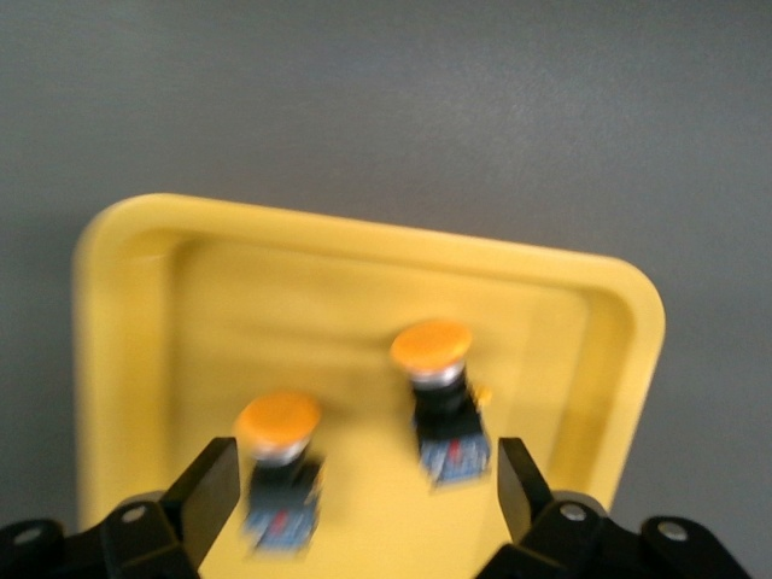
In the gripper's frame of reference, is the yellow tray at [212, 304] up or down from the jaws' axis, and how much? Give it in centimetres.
Up by 4.4 cm.
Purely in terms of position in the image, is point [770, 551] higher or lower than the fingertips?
Lower.
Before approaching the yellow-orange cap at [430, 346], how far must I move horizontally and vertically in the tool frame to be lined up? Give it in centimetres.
Right by 3.1 cm and up by 2.6 cm.
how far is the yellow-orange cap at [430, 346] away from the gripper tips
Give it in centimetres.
Approximately 7.6 cm.
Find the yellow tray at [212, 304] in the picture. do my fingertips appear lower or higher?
Lower.
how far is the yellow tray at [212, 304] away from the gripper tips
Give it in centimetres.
Approximately 11.8 cm.
